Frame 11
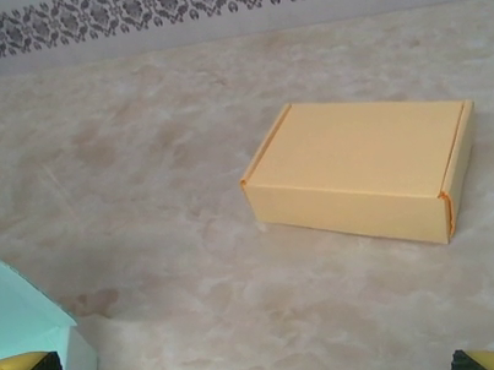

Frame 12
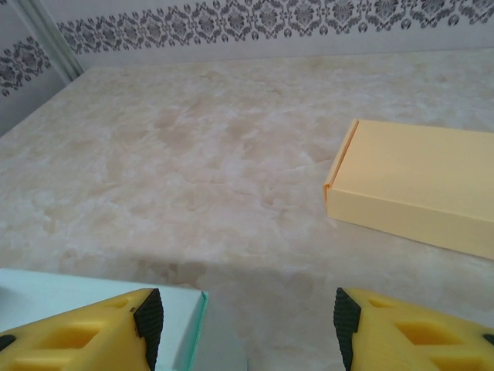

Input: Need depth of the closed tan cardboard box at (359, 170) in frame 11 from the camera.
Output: About 33.3 cm
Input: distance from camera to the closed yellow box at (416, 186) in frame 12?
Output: About 24.3 cm
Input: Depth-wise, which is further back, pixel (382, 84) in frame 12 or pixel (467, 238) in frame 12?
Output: Pixel (382, 84) in frame 12
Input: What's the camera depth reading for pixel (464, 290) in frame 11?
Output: About 28.9 cm
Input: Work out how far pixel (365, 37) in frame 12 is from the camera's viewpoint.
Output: About 47.0 cm
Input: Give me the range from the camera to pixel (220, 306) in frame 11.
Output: About 34.1 cm
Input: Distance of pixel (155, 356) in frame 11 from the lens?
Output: About 32.8 cm
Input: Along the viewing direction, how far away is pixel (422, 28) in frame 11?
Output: About 52.5 cm
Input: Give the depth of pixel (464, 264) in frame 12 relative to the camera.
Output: About 23.4 cm
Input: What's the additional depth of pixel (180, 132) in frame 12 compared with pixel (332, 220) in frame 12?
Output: About 15.9 cm
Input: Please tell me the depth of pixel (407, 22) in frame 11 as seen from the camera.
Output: About 54.4 cm
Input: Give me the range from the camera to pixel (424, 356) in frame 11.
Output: About 26.8 cm
